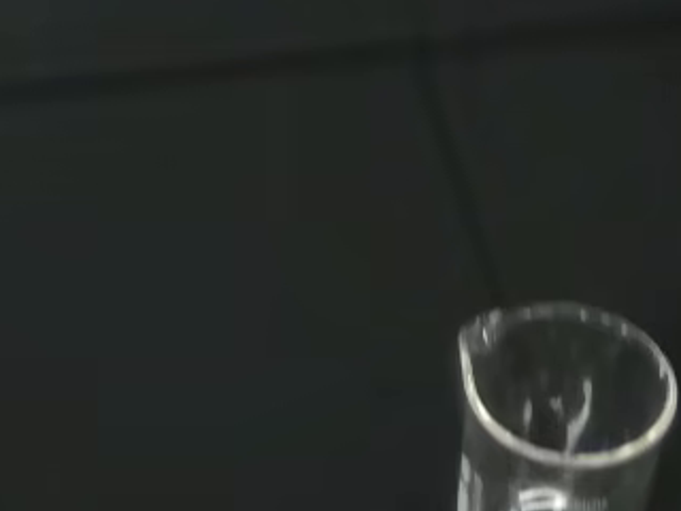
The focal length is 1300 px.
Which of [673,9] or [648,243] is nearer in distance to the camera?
[648,243]

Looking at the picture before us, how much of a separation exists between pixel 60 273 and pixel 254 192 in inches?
4.06

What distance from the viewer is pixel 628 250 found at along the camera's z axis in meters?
0.605

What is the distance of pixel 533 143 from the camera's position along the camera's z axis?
657mm

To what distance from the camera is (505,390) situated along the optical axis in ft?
1.527

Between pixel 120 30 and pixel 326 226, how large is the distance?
20.1cm

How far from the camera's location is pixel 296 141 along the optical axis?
66.2 cm

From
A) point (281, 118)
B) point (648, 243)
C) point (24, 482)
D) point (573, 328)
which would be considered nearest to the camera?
point (573, 328)

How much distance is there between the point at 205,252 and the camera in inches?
23.90

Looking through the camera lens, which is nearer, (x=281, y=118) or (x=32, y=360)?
(x=32, y=360)

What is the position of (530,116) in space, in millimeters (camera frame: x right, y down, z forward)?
(97, -72, 673)

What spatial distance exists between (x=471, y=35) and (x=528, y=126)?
8.3cm

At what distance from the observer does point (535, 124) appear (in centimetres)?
66.8

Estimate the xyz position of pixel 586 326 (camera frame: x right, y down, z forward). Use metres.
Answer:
(0.084, 0.024, 0.456)

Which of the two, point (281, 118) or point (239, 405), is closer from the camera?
point (239, 405)

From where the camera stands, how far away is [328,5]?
746 mm

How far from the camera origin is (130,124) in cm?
67.3

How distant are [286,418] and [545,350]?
0.126 meters

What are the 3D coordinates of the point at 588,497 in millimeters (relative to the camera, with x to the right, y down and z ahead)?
(78, 76, 427)

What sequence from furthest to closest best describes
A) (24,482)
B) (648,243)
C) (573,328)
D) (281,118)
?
(281,118) → (648,243) → (24,482) → (573,328)

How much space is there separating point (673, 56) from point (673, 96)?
0.111 feet

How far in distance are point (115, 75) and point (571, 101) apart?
9.60 inches

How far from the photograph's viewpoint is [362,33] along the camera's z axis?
726 mm
